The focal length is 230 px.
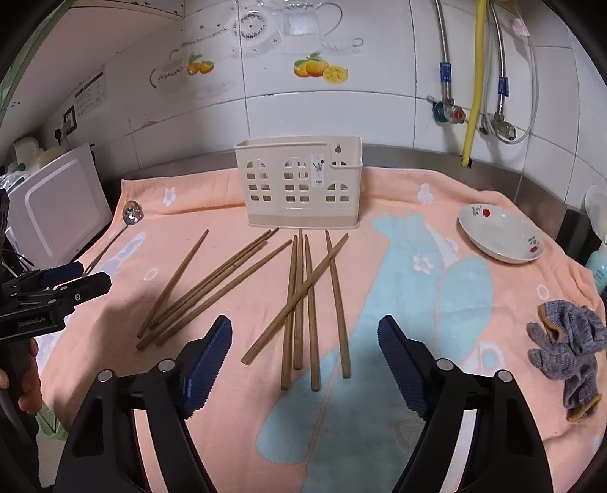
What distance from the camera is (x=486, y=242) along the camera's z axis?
30.8 cm

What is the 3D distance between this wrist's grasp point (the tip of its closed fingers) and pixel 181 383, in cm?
7.9

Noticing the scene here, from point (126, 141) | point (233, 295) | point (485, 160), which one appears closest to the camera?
point (233, 295)

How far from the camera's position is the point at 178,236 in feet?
1.294

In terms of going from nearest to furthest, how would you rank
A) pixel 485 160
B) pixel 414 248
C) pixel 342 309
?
pixel 342 309 < pixel 414 248 < pixel 485 160

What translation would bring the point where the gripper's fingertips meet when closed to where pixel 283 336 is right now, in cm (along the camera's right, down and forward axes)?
(-2.0, 4.2, 9.6)

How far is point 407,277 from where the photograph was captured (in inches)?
10.97

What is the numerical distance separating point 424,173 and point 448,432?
45.5 cm

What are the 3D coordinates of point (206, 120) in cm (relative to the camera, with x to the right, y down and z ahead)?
(-20.2, -29.1, 40.0)

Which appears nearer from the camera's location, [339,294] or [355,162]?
[339,294]

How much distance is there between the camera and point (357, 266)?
30.3 cm

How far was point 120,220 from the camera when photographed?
47.0 centimetres

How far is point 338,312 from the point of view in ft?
0.799

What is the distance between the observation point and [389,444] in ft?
0.429

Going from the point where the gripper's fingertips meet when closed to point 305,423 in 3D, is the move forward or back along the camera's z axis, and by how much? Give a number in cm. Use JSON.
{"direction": "forward", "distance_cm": 2.5}

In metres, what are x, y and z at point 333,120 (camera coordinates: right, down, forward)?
(0.058, -0.262, 0.385)

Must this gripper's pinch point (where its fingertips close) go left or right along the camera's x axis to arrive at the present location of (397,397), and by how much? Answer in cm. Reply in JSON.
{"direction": "right", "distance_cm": 8.0}

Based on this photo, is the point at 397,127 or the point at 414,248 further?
the point at 397,127

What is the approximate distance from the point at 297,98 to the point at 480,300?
1.461 feet

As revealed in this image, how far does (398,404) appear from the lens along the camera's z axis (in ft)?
0.518

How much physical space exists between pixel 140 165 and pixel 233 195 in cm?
31.3

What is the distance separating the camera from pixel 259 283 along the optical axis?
0.287m

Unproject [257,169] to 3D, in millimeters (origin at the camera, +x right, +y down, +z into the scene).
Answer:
(-68, -134, 332)

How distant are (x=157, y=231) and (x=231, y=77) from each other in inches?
13.76

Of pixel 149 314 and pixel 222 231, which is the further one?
pixel 222 231

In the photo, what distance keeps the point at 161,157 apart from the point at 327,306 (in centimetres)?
52.0

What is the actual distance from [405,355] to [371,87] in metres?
0.443
